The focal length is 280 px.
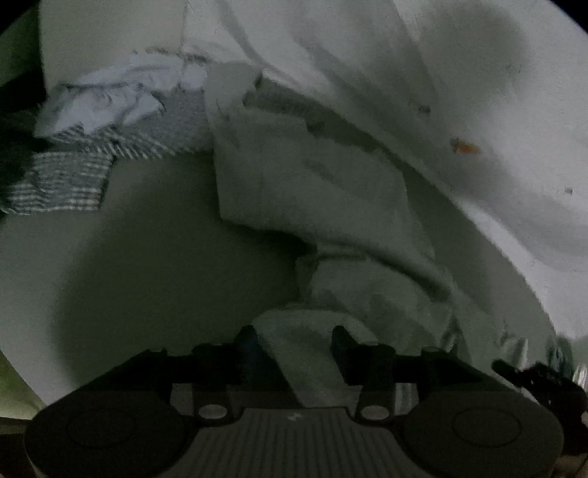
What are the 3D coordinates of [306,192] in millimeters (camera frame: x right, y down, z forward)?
(16, -103, 363)

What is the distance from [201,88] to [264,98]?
13.0 cm

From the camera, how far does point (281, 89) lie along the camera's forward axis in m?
0.544

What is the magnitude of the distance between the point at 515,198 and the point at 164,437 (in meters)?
0.743

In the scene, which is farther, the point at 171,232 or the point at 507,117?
the point at 507,117

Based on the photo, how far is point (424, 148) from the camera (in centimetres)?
54.6

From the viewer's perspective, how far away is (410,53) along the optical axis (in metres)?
0.394

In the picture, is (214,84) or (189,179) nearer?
(189,179)

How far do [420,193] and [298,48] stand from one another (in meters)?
0.432

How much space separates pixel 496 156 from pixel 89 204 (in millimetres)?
746

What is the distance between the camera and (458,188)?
1.873ft

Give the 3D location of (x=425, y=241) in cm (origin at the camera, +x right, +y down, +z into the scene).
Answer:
(22.4, -4.6, 43.6)

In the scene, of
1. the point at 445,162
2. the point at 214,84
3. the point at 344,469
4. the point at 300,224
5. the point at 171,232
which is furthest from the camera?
the point at 445,162

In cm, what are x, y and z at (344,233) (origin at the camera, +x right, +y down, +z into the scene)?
(6.6, -4.6, 36.0)

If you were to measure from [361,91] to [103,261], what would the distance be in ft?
1.942

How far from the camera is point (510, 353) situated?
0.424 metres

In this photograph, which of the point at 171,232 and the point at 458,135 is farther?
the point at 458,135

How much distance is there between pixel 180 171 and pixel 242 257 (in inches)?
6.13

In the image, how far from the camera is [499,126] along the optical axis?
40.5cm

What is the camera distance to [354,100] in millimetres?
539

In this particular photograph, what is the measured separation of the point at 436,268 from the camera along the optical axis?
409 millimetres

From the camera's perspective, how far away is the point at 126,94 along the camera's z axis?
331 mm

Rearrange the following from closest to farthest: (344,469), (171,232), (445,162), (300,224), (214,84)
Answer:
1. (344,469)
2. (171,232)
3. (300,224)
4. (214,84)
5. (445,162)
